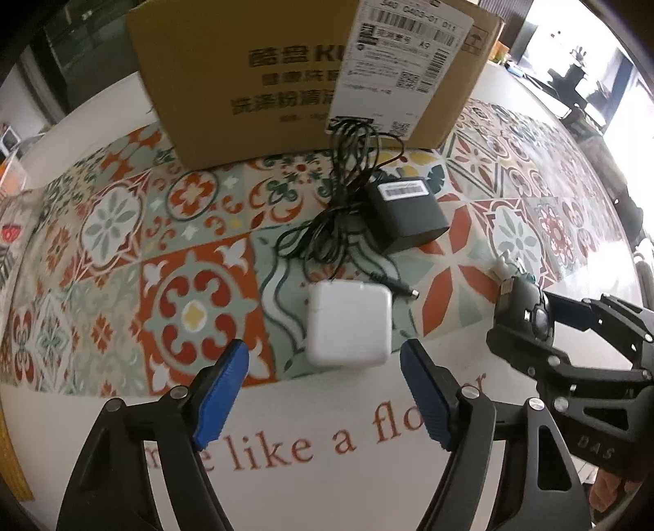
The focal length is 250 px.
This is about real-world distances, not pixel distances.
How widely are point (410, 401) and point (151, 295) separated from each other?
190 mm

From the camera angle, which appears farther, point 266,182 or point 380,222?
point 266,182

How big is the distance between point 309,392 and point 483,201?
21.8 cm

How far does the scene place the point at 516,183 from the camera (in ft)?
0.688

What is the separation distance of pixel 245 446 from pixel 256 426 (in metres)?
0.017

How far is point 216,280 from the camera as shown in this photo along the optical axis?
0.155 m

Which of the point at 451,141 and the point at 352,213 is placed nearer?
the point at 352,213

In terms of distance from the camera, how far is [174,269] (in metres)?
0.156

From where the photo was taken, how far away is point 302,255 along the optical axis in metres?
0.164

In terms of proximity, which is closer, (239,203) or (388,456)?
(388,456)

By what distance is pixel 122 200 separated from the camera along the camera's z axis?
0.172 metres

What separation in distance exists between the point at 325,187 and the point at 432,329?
0.128 m

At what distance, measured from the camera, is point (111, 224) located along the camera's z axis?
0.537 feet

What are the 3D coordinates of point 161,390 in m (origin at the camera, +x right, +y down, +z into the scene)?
(-0.109, 0.076, 0.130)

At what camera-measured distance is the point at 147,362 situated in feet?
0.441

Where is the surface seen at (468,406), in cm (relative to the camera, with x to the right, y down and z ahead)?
(4.6, 4.2, 6.4)

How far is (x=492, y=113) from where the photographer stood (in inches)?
10.20

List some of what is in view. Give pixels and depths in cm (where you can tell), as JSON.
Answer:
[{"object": "white square charger", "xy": [348, 323], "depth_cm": 12.4}, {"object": "cardboard box", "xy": [254, 82], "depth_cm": 11.6}, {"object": "black power adapter", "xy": [403, 215], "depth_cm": 14.4}, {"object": "tangled cord", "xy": [339, 196]}]
